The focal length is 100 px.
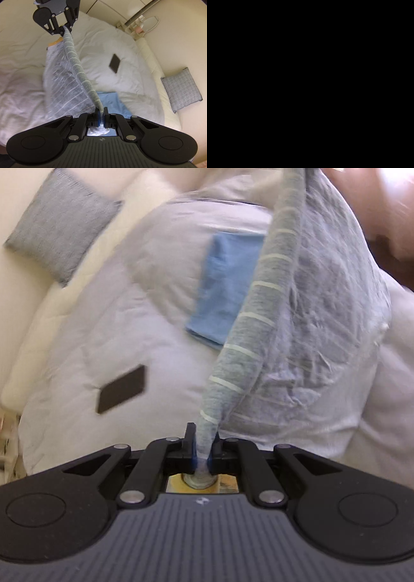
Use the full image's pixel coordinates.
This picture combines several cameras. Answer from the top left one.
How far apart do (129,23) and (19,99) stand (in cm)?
229.3

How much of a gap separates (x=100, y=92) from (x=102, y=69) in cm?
16.3

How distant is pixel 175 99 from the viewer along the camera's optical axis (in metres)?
0.787

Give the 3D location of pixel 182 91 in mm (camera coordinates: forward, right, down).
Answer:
(752, 837, 27)

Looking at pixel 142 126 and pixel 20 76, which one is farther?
pixel 20 76

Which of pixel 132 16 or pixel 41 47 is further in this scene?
pixel 132 16

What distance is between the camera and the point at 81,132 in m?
0.063

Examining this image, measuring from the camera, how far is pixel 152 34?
1.335m

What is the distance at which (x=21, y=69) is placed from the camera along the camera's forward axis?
0.318 meters

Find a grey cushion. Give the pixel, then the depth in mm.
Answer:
(181,87), 766 mm

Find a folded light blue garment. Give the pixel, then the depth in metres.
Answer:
[111, 102], 0.557 metres

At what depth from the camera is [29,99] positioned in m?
0.297

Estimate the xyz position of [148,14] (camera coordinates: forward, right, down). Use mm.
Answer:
(1431, 984, -1564)

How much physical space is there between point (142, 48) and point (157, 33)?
19.24 inches

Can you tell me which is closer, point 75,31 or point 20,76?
point 20,76

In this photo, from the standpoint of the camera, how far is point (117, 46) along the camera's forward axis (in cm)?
78.4

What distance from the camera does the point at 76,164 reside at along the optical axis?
0.118ft

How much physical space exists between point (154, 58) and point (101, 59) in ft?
3.046

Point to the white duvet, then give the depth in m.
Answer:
[98, 42], 0.714 m

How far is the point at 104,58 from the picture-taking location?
637mm
